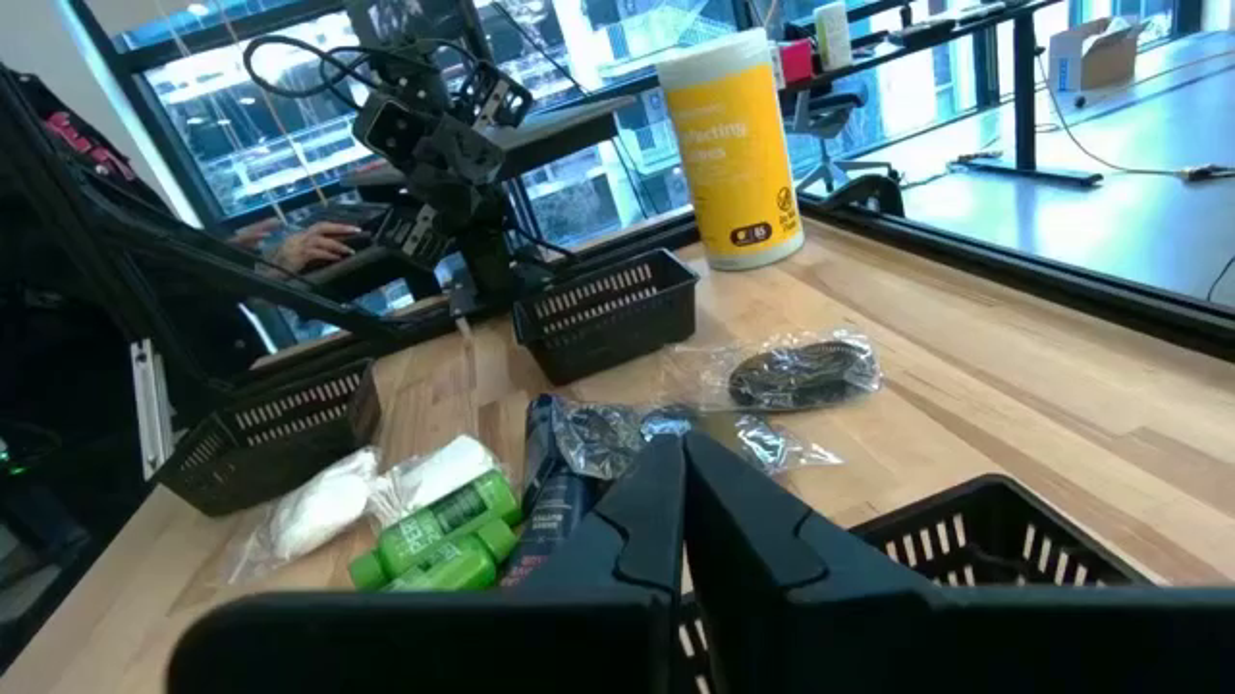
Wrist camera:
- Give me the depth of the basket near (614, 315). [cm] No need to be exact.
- Around 51 centimetres.
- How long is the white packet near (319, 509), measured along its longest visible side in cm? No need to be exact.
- Approximately 12 centimetres.
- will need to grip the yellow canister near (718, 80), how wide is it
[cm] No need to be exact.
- About 10 centimetres across.
